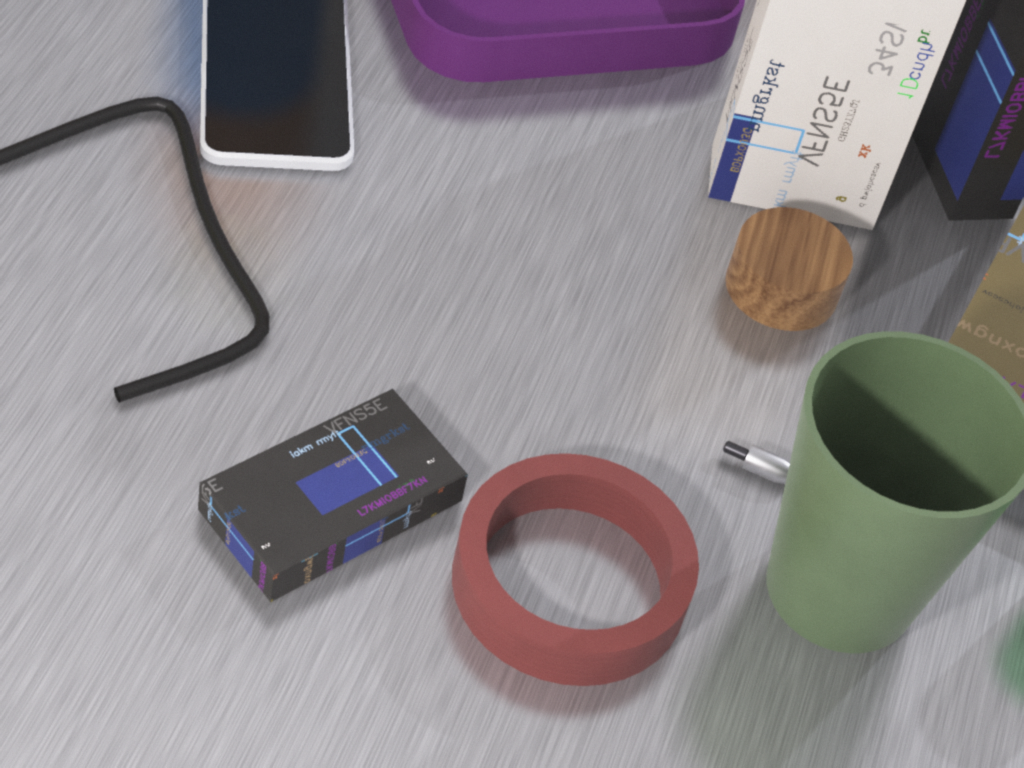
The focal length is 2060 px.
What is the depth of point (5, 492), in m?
0.831
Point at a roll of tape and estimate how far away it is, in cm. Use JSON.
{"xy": [548, 639], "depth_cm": 79.7}
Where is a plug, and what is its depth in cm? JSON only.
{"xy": [760, 461], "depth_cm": 88.9}
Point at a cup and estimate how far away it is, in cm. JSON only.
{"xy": [908, 452], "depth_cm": 84.3}
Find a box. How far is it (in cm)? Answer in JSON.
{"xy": [331, 493], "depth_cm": 83.1}
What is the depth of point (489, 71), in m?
1.029
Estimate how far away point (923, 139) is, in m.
1.044
